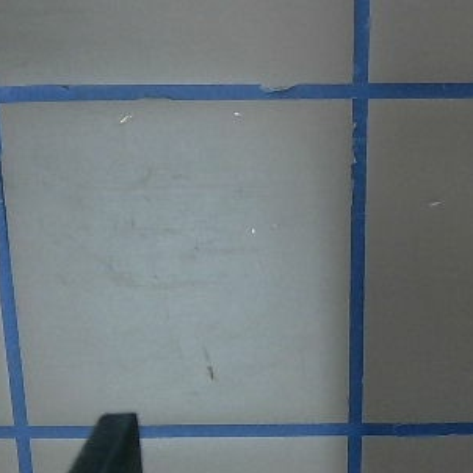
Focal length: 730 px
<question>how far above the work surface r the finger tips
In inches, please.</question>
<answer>13.1 inches</answer>
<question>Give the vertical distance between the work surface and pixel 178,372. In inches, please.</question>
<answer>0.0 inches</answer>
